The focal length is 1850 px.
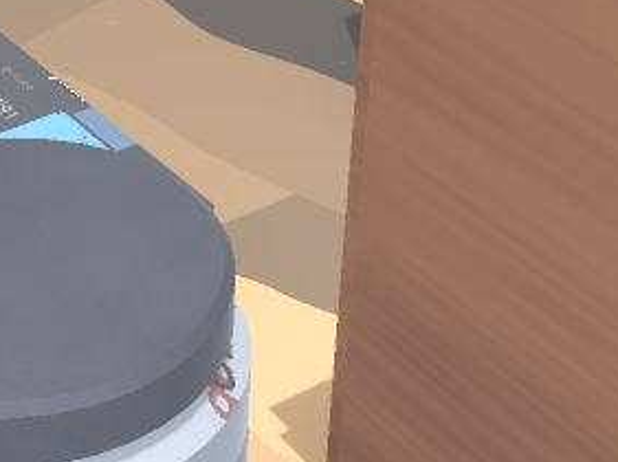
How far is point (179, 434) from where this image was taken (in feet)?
1.02

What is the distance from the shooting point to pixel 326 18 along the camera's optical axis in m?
0.67

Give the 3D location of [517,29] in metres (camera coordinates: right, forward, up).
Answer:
(0.040, 0.355, 0.038)

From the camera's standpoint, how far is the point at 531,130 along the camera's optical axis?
1.189ft

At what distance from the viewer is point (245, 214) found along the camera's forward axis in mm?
567

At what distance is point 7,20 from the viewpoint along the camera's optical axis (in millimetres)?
653

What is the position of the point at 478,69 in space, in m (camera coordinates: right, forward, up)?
(0.033, 0.369, 0.032)

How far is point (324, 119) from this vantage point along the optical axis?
611 millimetres

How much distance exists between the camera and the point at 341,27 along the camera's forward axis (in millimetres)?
660

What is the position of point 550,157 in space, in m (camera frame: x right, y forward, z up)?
(0.047, 0.361, 0.014)

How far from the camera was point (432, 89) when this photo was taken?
383 millimetres

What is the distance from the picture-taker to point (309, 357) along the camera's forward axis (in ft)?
1.69
